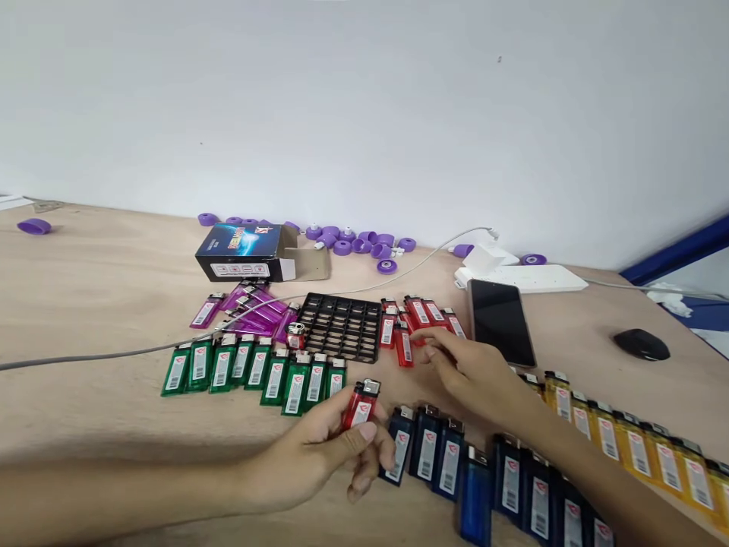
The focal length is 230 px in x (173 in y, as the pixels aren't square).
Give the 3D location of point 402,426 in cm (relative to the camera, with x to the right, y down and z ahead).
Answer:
(3.7, 21.2, 25.8)

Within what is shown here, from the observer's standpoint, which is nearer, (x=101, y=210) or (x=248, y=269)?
(x=248, y=269)

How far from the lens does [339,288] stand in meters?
0.400

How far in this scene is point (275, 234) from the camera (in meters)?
0.386

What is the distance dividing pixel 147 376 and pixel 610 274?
89.7 centimetres

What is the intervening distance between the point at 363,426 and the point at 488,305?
2.806 ft

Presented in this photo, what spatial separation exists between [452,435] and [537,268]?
0.426 meters

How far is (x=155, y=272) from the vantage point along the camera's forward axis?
36.6 centimetres

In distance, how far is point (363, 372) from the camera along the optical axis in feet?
0.992

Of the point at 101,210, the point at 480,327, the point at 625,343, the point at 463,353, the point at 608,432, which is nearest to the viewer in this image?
the point at 463,353

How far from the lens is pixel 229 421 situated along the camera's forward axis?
231mm

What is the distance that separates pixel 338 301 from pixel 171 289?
27.8 centimetres

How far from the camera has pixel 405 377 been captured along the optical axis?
310mm

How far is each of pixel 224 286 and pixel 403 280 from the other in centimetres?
32.0

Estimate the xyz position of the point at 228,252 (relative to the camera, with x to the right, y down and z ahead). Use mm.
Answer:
(-211, -44, 333)

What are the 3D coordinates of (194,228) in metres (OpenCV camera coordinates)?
(-0.391, -0.138, 0.484)

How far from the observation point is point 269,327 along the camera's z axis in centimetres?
31.9

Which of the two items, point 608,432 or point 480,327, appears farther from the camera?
point 480,327

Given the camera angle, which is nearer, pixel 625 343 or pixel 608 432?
pixel 608 432

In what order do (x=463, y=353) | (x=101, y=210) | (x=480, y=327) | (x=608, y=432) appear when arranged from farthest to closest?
1. (x=480, y=327)
2. (x=101, y=210)
3. (x=608, y=432)
4. (x=463, y=353)

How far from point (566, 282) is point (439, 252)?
9.10 inches

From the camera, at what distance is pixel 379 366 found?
1.030 ft

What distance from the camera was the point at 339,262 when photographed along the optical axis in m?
0.473
